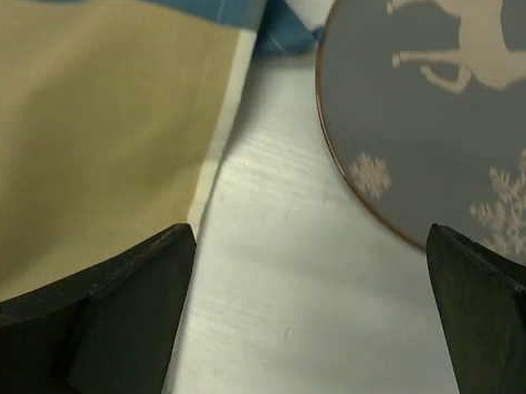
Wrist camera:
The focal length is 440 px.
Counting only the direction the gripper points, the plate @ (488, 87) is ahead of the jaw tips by 0.13 m.
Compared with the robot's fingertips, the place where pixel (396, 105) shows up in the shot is higher.
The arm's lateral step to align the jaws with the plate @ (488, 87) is 0.11 m right.
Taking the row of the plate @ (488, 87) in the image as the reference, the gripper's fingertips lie below it.
